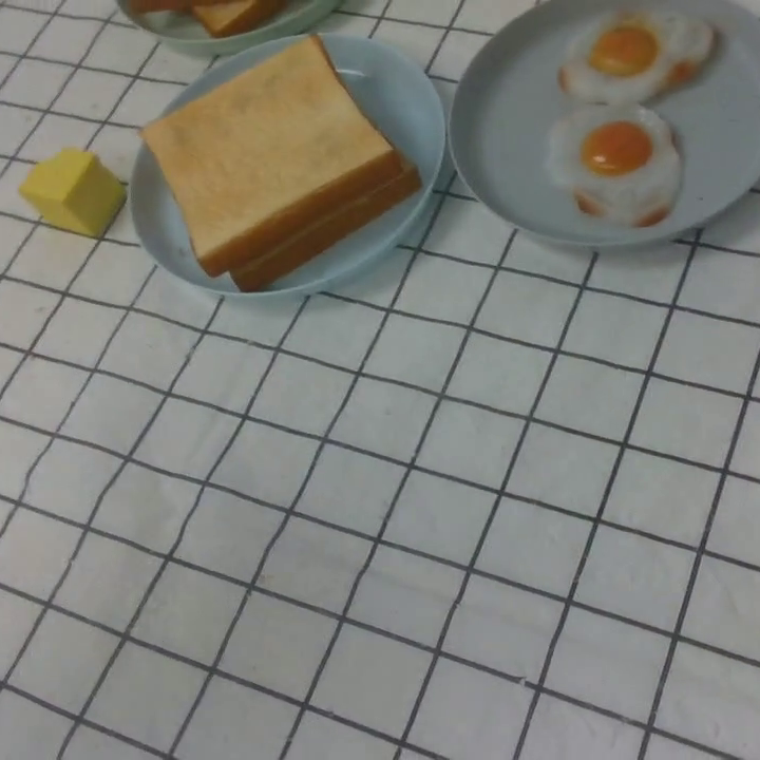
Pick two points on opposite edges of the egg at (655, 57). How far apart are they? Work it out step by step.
Real size ≈ 8.1 cm
Opposite edges: (566, 57), (707, 57)
Apparent size = 707 − 566 = 141 px
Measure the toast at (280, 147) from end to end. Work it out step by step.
Real size ≈ 11.0 cm
Opposite edges: (178, 205), (356, 105)
Apparent size = √((356 − 178)² + (205 − 105)²) = 204 px
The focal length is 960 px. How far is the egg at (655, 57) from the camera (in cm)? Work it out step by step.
Distance from the camera = focal length × real size / apparent size = 960 × 8.1 / 141 = 55.1 cm
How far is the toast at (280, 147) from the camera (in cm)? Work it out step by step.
Distance from the camera = focal length × real size / apparent size = 960 × 11.0 / 204 = 51.8 cm
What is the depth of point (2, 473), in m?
0.511
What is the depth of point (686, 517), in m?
0.434
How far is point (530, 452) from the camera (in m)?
0.462
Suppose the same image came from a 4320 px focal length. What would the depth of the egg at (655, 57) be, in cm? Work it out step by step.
Distance from the camera = focal length × real size / apparent size = 4320 × 8.1 / 141 = 248.2 cm
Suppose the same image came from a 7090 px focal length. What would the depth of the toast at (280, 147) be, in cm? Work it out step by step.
Distance from the camera = focal length × real size / apparent size = 7090 × 11.0 / 204 = 382.3 cm
